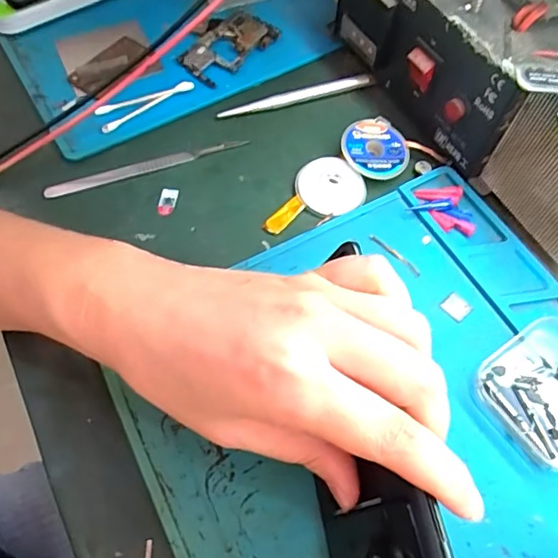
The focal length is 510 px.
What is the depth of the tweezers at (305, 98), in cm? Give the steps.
Edge pixels: (216, 116), (373, 78)
Real size across the view: about 11.7 cm
Size in the image = sqrt((373 - 216)^2 + (116 - 78)^2) = 162 px
Depth = focal length * real size / size in the image = 510 * 11.7 / 162 = 36.8 cm
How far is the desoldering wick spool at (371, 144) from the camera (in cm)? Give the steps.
Edge pixels: (341, 149), (409, 149)
Real size across the view: about 4.5 cm
Size in the image = 409 - 341 = 68 px
Depth = focal length * real size / size in the image = 510 * 4.5 / 68 = 33.8 cm
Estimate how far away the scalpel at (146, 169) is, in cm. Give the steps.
Edge pixels: (43, 194), (247, 140)
Real size across the view: about 14.1 cm
Size in the image = sqrt((247 - 43)^2 + (194 - 140)^2) = 211 px
Depth = focal length * real size / size in the image = 510 * 14.1 / 211 = 34.1 cm
